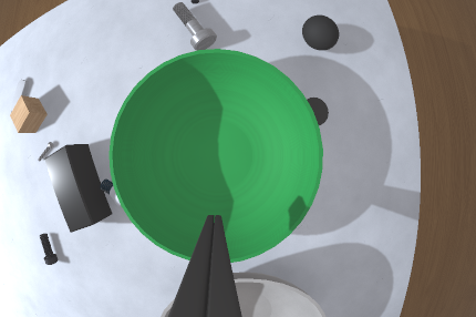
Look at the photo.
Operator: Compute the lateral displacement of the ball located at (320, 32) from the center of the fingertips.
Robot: 8.1 cm to the right, more or less.
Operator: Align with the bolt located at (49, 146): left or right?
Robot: I'd say left.
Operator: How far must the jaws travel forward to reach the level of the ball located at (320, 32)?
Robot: Approx. 9.6 cm.
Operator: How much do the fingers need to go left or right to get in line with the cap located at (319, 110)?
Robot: 8.2 cm to the right or so.
